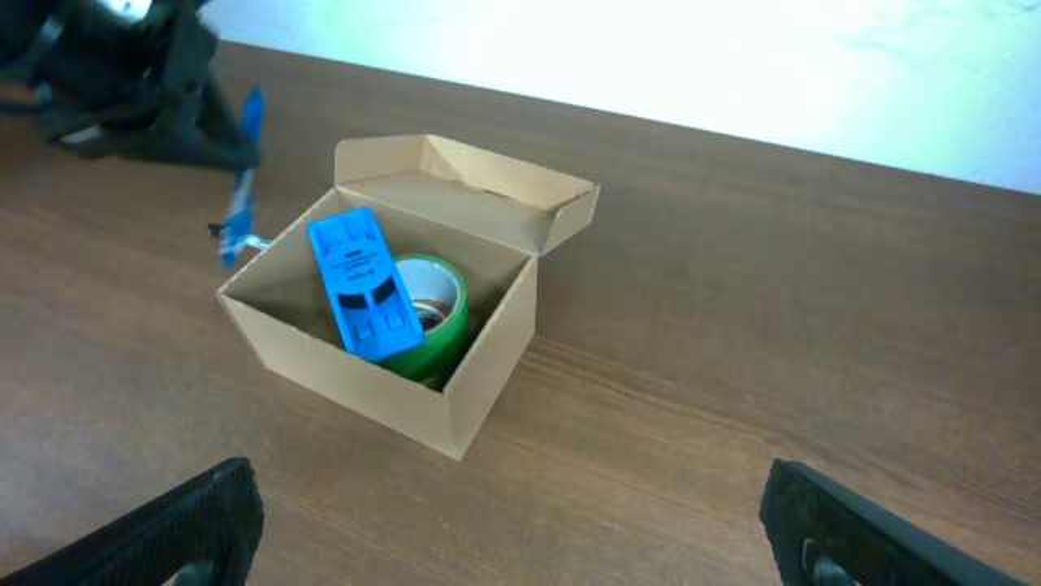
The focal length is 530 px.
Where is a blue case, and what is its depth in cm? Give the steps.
Location: (374, 311)
Opposite edges: (329, 298), (397, 274)
Apparent size = sqrt((397 - 329)^2 + (298 - 274)^2) = 72 px
Actual size: about 5.0 cm
Distance = focal length * actual size / apparent size = 530 * 5.0 / 72 = 36.8 cm
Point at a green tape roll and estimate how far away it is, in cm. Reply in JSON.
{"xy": [435, 285], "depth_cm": 43.1}
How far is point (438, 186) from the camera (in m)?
0.52
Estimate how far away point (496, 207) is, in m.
0.50
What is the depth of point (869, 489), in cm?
38.3
